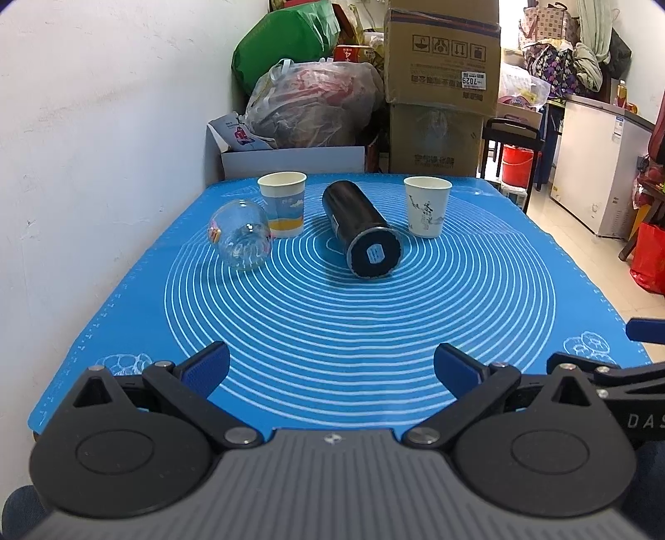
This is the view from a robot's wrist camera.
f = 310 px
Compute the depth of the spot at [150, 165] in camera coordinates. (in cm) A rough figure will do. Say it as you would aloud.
forty-five centimetres
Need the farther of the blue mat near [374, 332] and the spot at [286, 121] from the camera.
the spot at [286, 121]
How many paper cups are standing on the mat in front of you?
Two
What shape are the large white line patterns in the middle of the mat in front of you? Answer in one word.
Circular
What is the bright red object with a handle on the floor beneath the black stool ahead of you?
A bucket
